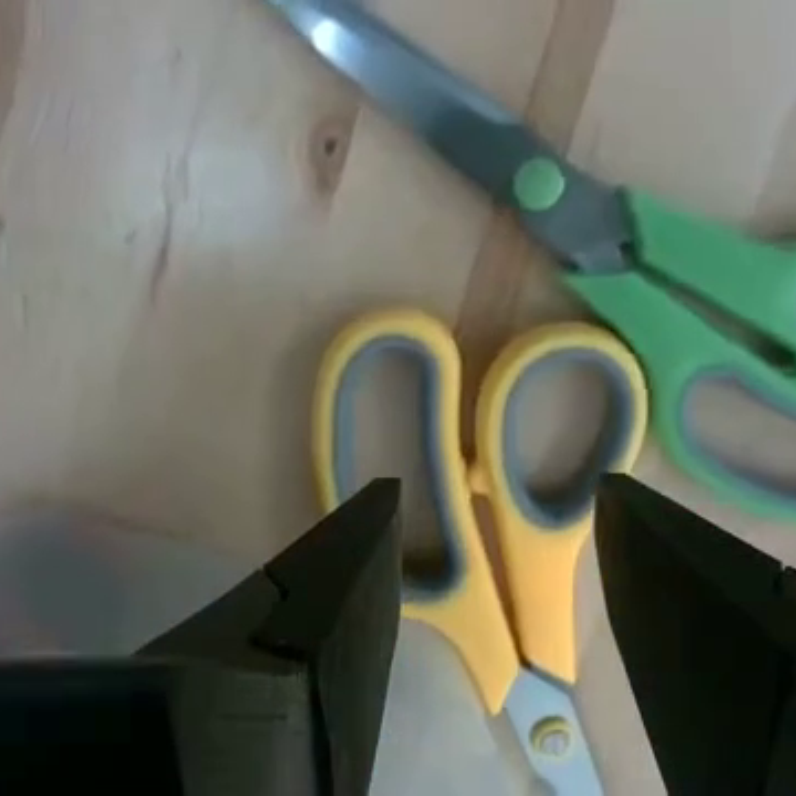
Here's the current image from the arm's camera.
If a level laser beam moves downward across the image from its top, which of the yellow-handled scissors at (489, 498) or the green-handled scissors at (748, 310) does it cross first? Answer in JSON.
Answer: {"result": "the green-handled scissors"}
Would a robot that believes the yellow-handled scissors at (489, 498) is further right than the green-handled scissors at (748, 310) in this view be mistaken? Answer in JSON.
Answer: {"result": "yes"}
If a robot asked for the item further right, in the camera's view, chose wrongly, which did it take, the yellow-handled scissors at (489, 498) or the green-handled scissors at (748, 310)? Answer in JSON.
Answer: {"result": "the yellow-handled scissors"}
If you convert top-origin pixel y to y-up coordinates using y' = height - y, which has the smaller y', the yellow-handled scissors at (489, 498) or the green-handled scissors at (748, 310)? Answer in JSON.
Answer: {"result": "the yellow-handled scissors"}
